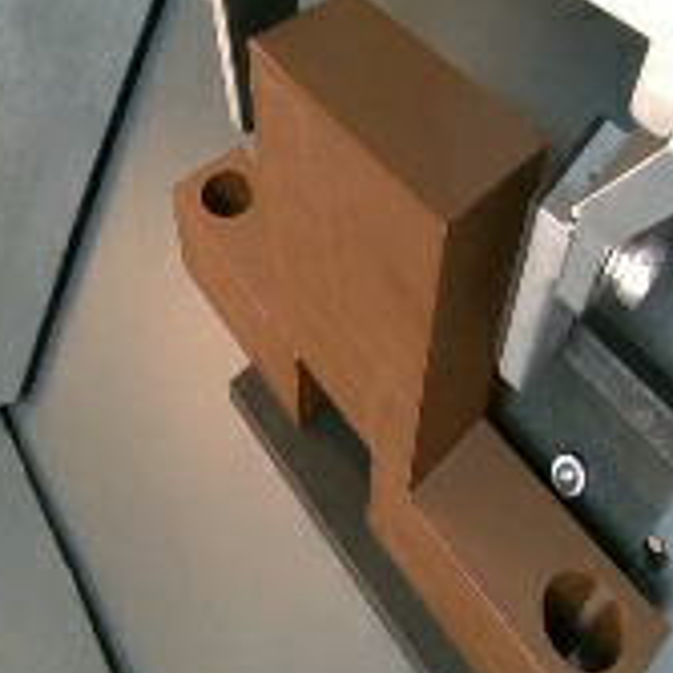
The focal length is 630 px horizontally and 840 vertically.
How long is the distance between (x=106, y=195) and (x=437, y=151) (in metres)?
0.244

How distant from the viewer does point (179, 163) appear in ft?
0.958

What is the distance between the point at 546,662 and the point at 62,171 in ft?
0.921

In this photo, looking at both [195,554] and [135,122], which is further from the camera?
[135,122]

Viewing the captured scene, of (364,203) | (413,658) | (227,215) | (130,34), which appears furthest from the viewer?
(130,34)

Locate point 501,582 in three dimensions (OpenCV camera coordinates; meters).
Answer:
(0.042, 0.046, 0.157)

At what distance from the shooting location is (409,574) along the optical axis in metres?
0.181

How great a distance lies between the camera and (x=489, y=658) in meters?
0.161

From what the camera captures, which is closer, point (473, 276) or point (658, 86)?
point (658, 86)

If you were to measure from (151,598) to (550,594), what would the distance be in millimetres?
195

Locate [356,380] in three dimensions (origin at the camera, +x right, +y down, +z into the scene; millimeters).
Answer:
(5, 9, 163)

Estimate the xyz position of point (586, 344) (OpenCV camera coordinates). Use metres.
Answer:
(0.056, 0.001, 0.139)

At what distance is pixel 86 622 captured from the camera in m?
0.311

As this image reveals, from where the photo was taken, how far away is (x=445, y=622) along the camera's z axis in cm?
17.4

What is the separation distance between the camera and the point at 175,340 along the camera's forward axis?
0.952 feet

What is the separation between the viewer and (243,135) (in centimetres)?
27.0

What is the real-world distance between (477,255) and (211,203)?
0.411ft

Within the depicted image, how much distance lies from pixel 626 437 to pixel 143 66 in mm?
253

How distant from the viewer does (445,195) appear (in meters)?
0.117

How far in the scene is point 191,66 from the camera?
290 millimetres

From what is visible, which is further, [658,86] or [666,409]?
[666,409]

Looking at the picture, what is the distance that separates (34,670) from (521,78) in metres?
0.292

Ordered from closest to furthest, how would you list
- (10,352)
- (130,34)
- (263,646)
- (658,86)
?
1. (658,86)
2. (263,646)
3. (130,34)
4. (10,352)
